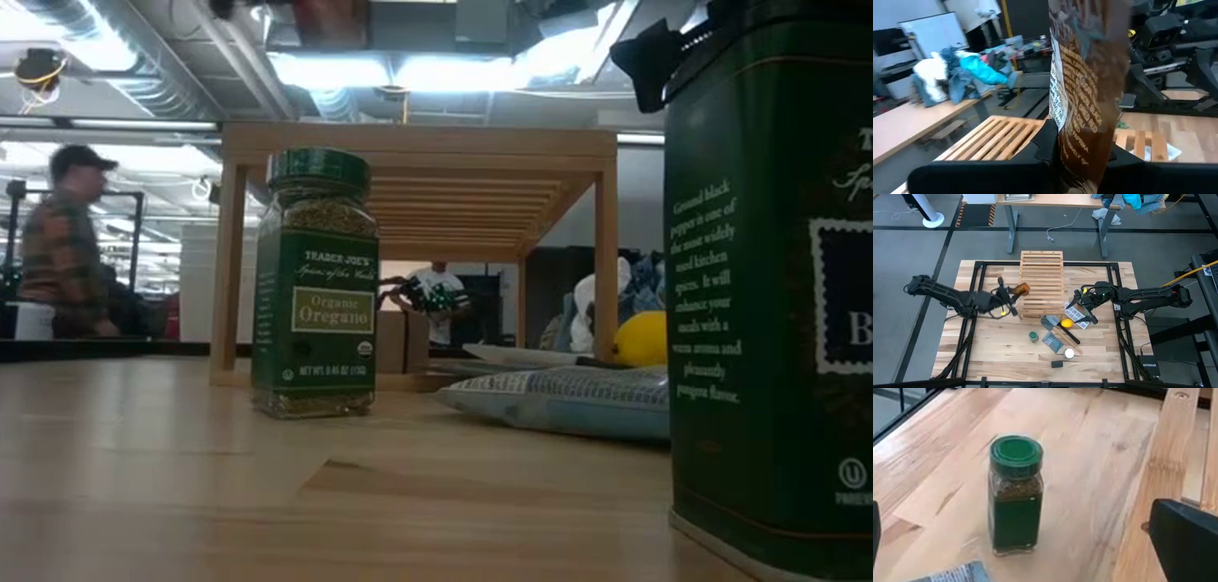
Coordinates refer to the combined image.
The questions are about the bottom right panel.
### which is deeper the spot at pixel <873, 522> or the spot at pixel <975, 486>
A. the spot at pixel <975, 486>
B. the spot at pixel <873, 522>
A

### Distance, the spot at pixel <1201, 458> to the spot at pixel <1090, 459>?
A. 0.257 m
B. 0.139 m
A

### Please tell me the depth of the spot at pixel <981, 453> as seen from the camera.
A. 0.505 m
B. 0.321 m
A

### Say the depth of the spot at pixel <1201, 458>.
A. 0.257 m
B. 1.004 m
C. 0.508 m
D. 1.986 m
A

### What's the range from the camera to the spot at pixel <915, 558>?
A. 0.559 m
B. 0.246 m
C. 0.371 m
C

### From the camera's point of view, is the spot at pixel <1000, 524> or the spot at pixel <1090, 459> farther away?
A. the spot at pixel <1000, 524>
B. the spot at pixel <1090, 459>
B

